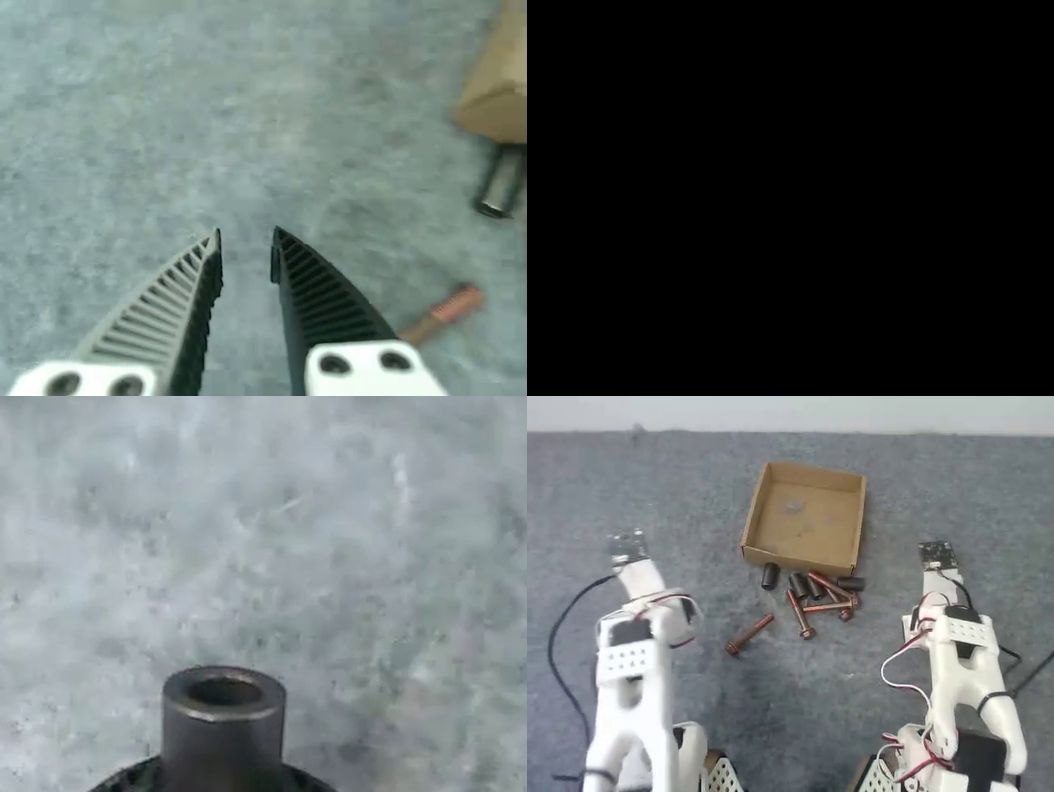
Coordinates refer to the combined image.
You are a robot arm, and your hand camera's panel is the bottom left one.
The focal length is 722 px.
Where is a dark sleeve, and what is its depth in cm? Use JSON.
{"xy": [222, 739], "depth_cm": 10.4}
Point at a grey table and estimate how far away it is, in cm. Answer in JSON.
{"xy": [510, 522], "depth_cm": 13.1}
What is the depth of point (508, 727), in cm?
13.7
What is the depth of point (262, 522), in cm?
12.9
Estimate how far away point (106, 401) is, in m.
0.125
